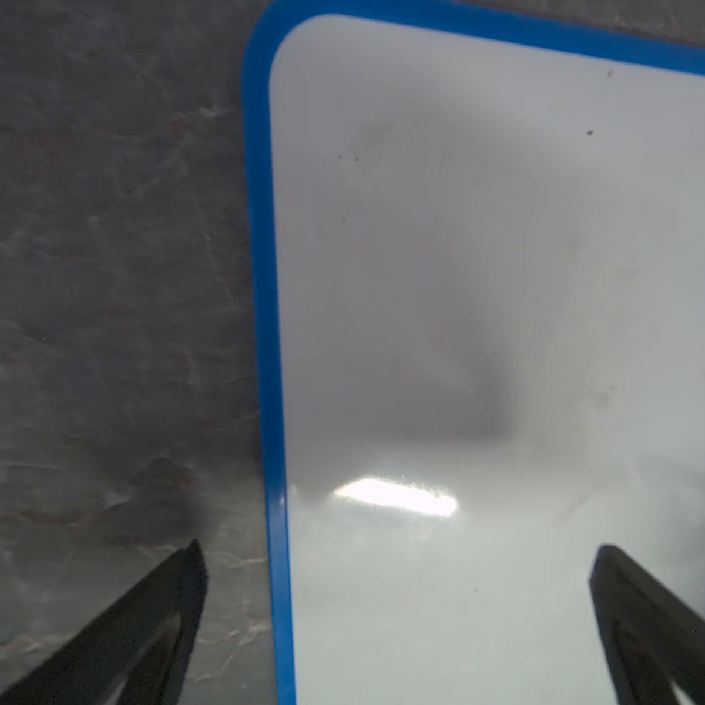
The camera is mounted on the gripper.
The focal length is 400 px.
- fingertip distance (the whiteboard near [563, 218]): 101 millimeters
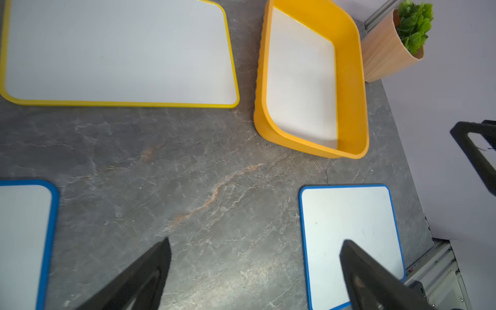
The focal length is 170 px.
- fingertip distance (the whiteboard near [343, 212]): 354 millimeters
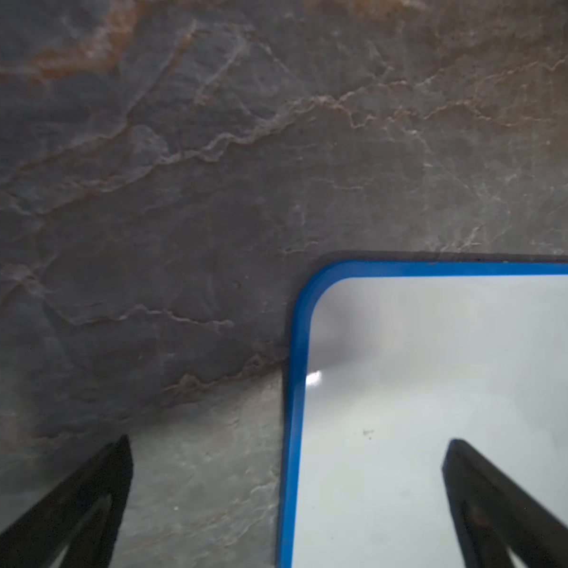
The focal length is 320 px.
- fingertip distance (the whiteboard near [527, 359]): 143 millimeters
